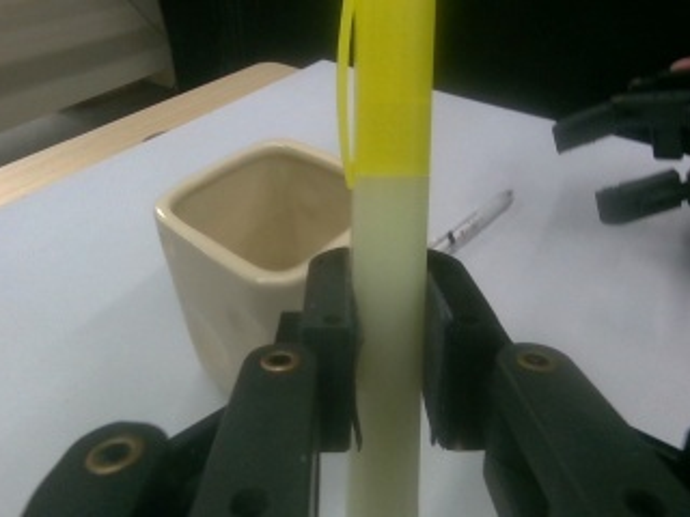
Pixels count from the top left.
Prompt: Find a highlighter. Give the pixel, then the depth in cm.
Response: (387,268), 8.0 centimetres

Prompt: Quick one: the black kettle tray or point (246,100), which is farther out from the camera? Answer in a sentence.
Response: I don't see the black kettle tray anywhere in the frame.

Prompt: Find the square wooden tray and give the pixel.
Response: This photo doesn't show any square wooden tray.

